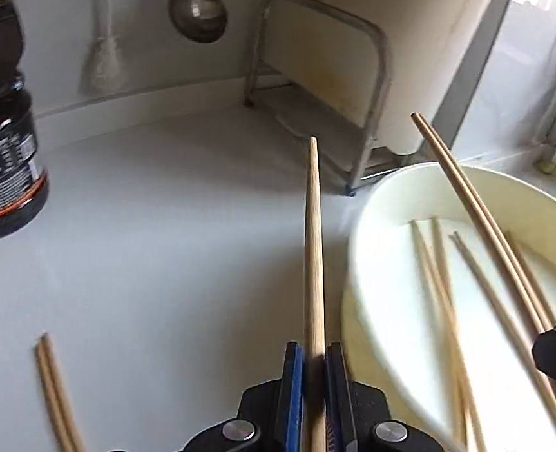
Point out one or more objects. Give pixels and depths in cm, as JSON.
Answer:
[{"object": "metal rack", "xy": [383, 68], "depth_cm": 30.4}, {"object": "single wooden chopstick", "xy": [314, 243], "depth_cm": 15.8}, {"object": "steel ladle", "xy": [198, 11], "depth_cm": 34.5}]

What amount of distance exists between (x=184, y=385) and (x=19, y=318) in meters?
0.137

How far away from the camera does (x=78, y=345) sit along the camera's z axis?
0.235 metres

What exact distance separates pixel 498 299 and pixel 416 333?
8.7 centimetres

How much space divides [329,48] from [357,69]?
0.046 meters

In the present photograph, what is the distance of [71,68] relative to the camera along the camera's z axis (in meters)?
0.364

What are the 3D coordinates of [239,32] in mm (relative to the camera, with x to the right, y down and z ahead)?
(-51, -239, 447)

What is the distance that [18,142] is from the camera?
0.873 feet

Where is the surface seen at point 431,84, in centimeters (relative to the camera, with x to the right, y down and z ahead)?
(12.3, -11.8, 29.2)

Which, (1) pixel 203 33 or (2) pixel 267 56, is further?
(2) pixel 267 56

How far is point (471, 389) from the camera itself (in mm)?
207

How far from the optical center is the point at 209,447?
72mm

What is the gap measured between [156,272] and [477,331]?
0.802 feet

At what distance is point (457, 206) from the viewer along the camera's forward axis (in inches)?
13.26

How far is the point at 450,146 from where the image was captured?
0.378 metres

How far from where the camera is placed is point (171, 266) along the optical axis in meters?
0.297

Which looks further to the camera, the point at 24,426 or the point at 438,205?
the point at 438,205

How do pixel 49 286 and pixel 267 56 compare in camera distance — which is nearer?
pixel 49 286
